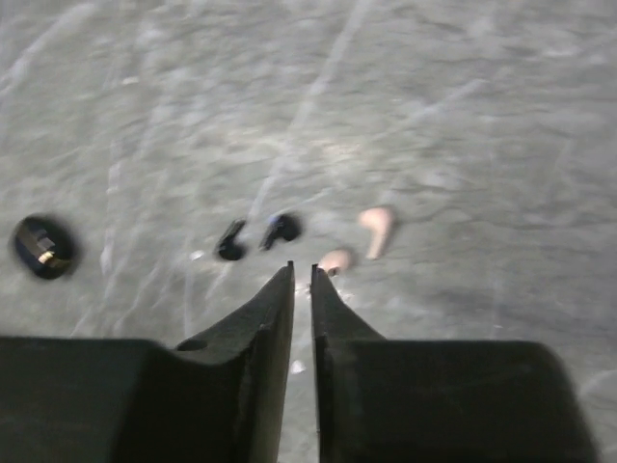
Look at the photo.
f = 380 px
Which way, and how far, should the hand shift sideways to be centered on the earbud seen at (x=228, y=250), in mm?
About 55 millimetres to the left, I think.

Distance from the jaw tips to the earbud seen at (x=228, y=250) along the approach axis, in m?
Roughly 0.072 metres.

